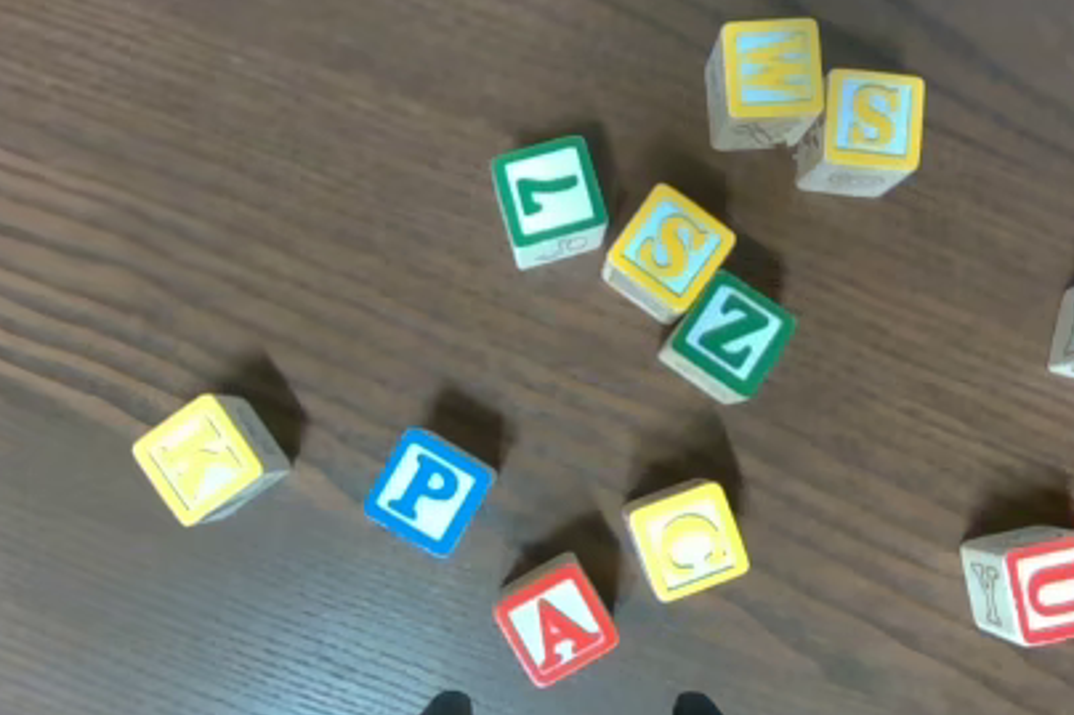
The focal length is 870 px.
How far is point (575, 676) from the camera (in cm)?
29.3
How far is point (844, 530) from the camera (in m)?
0.295
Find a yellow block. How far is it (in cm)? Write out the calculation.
Location: (681, 527)
Opposite edges: (668, 489), (705, 589)
Size in the image = √((705 − 668)² + (589 − 489)²) = 107 px
Physical size ≈ 3.2 cm
Distance from the camera = focal length × physical size / size in the image = 870 × 3.2 / 107 = 26.0 cm
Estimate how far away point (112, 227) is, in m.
0.294
